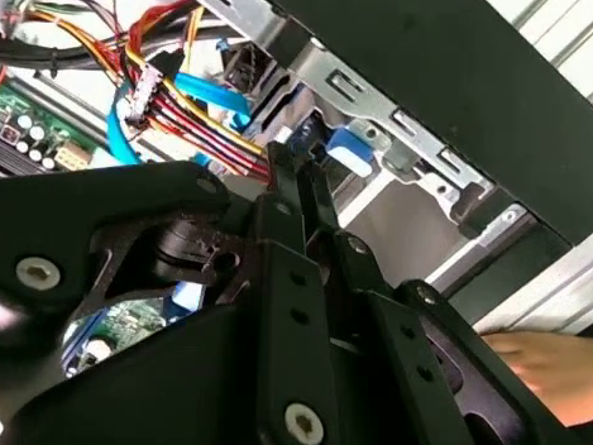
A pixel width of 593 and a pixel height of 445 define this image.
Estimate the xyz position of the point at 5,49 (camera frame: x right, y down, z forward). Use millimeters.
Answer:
(-140, -83, 227)

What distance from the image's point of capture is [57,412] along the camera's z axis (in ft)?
0.19

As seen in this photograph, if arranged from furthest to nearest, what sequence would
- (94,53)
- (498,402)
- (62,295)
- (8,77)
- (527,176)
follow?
(8,77) → (94,53) → (527,176) → (498,402) → (62,295)

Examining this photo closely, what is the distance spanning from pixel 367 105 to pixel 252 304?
9.2cm

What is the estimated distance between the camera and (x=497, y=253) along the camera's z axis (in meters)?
0.19

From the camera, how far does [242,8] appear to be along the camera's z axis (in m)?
0.14

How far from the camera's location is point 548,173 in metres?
0.17

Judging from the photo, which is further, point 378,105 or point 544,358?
point 544,358

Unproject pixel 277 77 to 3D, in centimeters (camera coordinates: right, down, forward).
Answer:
(-1.0, -7.2, 24.7)

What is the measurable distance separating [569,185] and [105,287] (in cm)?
15.3

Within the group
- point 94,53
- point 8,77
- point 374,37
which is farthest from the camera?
point 8,77

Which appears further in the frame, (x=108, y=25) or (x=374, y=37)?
(x=108, y=25)

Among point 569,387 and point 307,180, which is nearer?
point 307,180

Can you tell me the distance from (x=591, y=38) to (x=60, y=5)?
325 mm

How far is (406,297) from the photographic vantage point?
0.12 metres

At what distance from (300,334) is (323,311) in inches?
0.41

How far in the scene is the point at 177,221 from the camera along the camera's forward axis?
0.10m

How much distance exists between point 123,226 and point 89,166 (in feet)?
0.83

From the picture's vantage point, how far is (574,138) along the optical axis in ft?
0.54

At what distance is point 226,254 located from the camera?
11.5 cm

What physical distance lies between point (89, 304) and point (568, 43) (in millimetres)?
344

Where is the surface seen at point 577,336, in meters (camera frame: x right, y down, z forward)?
(0.251, 0.103, 0.470)

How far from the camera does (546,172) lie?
0.17m
